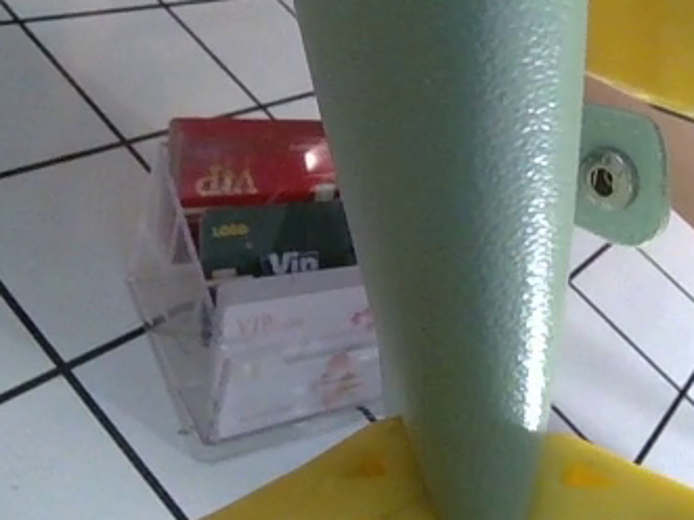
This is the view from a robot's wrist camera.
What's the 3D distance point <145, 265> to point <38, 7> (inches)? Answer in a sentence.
In the real scene, point <145, 265> and point <38, 7> are separated by 8.1 inches, point to point.
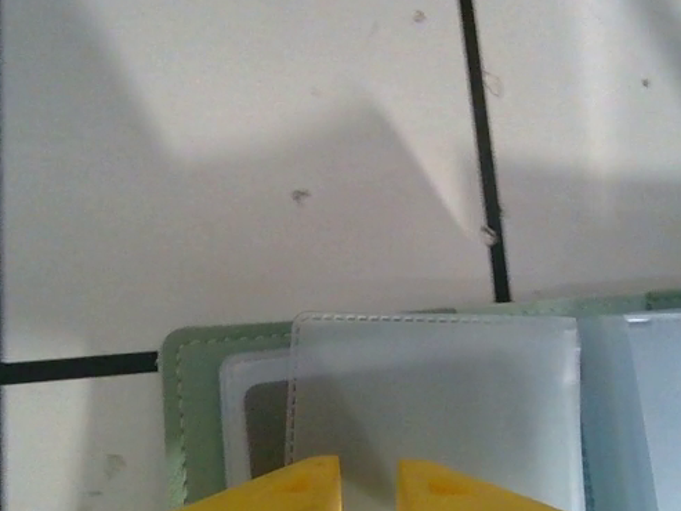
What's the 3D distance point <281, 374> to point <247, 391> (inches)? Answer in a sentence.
In the real scene, point <281, 374> and point <247, 391> are separated by 0.3 inches, point to point.
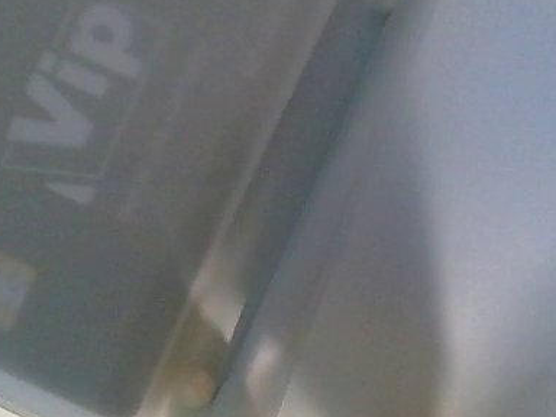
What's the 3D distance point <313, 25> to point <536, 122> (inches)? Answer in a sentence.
In the real scene, point <313, 25> and point <536, 122> are separated by 1.5 inches, point to point.
